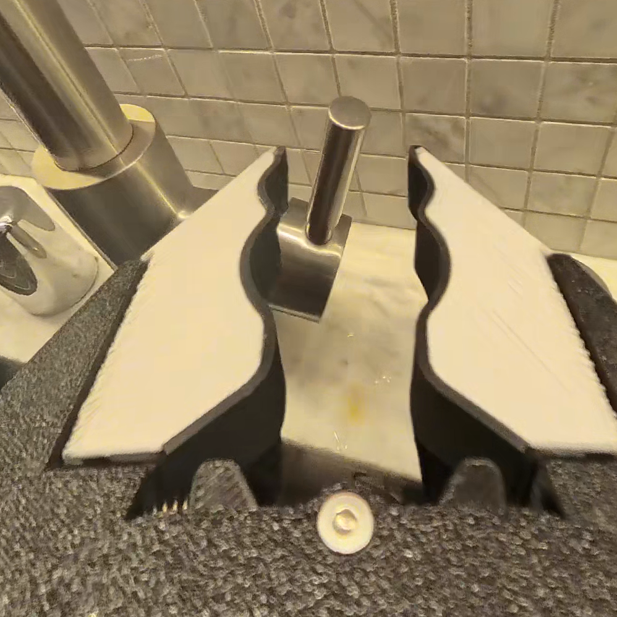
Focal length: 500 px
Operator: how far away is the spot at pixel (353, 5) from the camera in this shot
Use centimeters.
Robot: 16.6
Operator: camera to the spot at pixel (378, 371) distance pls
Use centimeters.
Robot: 23.8
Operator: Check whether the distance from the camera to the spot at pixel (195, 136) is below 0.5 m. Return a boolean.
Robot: True
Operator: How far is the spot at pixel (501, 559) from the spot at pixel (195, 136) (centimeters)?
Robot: 25.8
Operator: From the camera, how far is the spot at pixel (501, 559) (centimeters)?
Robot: 5.4
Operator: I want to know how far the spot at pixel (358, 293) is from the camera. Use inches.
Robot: 10.2
